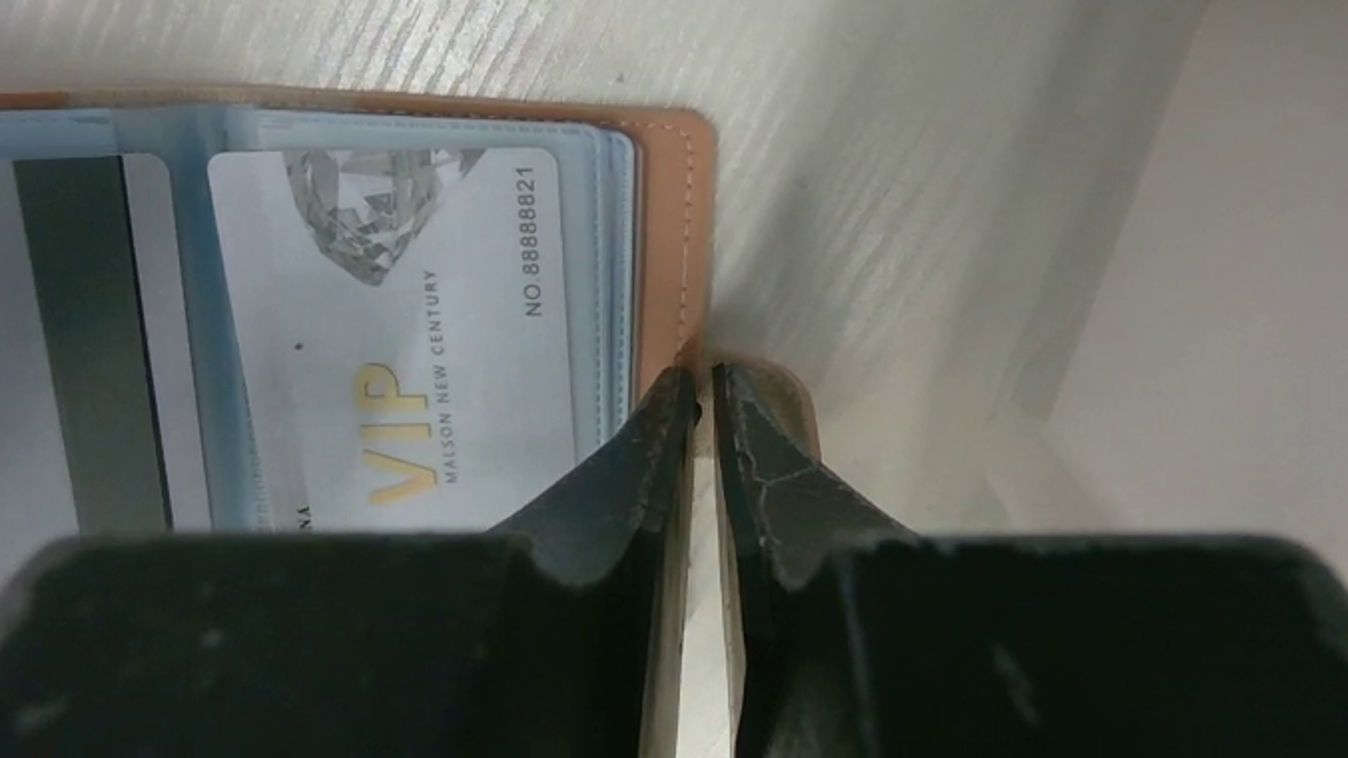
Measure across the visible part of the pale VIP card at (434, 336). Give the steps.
True size ≈ 5.3 cm
Edges: (239, 347), (566, 329)
Size in the image = √((566 − 239)² + (347 − 329)²) = 327 px
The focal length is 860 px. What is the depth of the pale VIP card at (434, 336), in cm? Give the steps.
Distance = focal length × true size ÷ size in the image = 860 × 5.3 ÷ 327 = 13.9 cm
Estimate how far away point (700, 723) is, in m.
0.176
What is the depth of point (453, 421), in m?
0.145
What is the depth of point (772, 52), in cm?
13.8
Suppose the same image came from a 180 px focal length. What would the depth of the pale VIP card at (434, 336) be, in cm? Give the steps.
Distance = focal length × true size ÷ size in the image = 180 × 5.3 ÷ 327 = 2.9 cm
